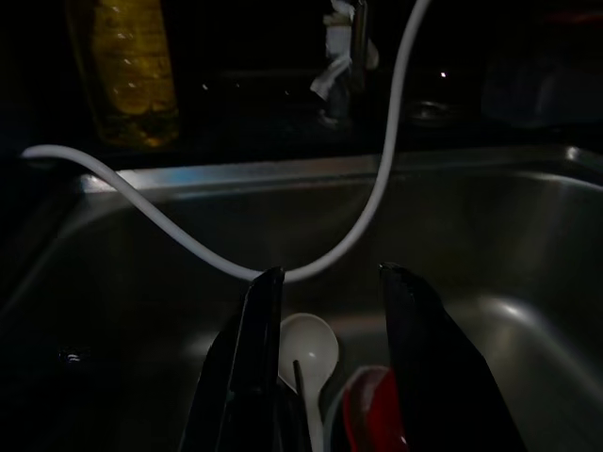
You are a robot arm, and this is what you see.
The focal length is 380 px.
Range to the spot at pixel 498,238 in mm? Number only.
423
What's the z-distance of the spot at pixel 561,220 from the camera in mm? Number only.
394
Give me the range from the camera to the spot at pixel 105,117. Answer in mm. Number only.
363
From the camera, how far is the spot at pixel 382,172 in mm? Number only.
370
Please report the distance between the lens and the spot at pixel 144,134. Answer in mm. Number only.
365
